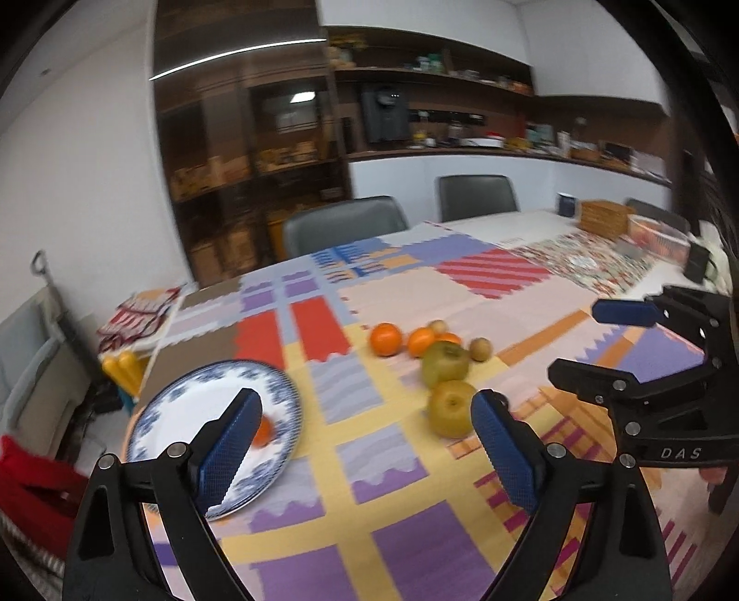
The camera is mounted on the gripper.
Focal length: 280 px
Q: How far into the scene is the pear at (x=451, y=415), counting from the camera? Give it in inches. Format: JSON
A: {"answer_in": 8}
Q: what's the real distance the surface at (x=520, y=190) to the pear at (x=451, y=415)
Give it in inches. Format: JSON
A: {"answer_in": 72}
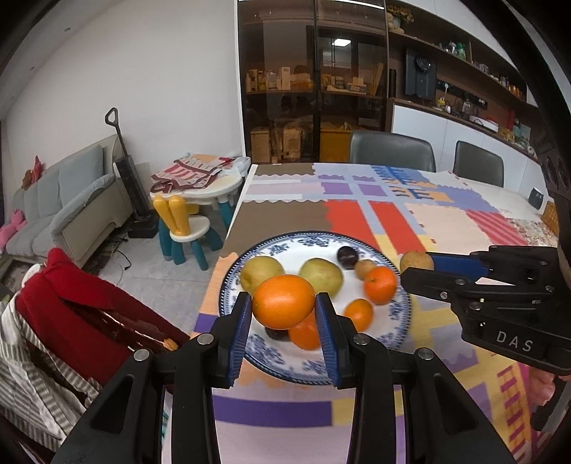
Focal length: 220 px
Q: How far into the scene is the blue-patterned plate at (x=357, y=246), counting from the camera? Give it in inches. Format: JSON
A: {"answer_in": 12}
Q: what's the real distance the blue-patterned plate at (x=357, y=246) to the surface at (x=333, y=134)
Give it in inches. Format: JSON
A: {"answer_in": 42}
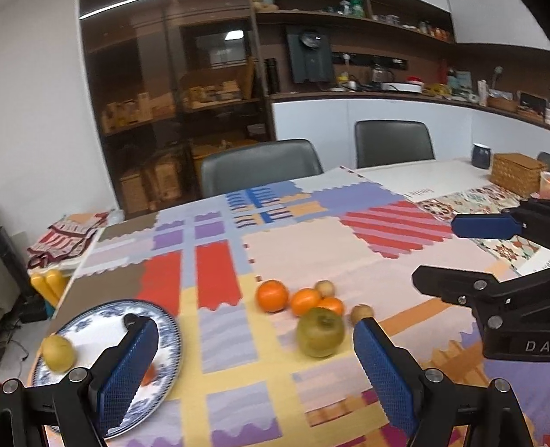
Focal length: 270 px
Q: How far into the scene is the green apple at (x=320, y=331), counting from the camera? Give it in inches. Format: JSON
A: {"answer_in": 9}
Q: what's the real distance the surface at (x=82, y=312) to the yellow pear at (x=58, y=353)
Give it in inches. Format: JSON
A: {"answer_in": 5}
